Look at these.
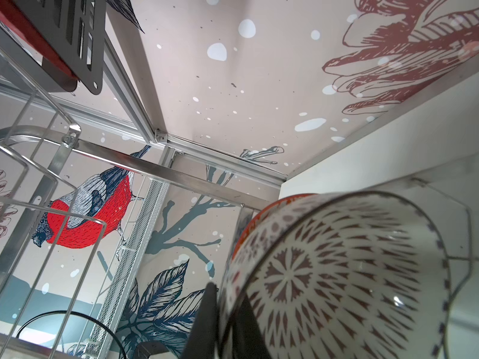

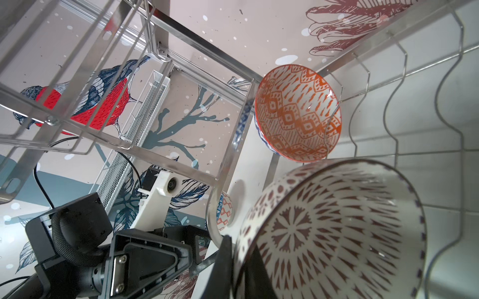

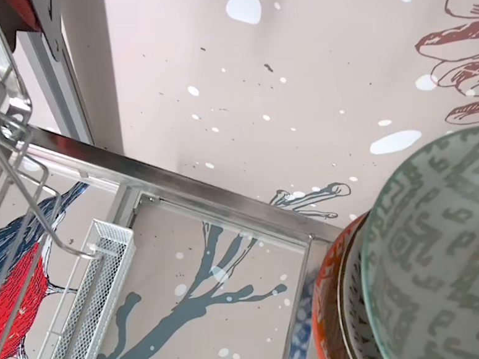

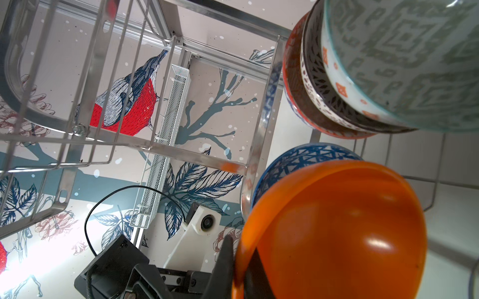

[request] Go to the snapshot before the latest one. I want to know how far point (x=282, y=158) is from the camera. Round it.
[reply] 56 cm
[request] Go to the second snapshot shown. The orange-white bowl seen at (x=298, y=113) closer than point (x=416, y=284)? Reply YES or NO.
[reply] NO
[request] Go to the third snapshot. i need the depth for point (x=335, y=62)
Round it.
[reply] 40 cm
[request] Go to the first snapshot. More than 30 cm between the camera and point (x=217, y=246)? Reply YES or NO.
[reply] YES
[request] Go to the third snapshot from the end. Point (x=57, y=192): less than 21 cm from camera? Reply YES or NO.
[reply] NO
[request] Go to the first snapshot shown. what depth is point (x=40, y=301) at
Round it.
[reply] 50 cm
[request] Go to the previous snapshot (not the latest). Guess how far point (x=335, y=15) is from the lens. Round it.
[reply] 36 cm
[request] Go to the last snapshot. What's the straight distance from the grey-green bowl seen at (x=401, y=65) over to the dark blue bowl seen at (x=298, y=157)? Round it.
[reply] 10 cm
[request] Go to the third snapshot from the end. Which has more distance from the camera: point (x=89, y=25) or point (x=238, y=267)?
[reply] point (x=89, y=25)
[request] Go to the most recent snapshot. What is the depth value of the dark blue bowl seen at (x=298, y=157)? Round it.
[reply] 14 cm
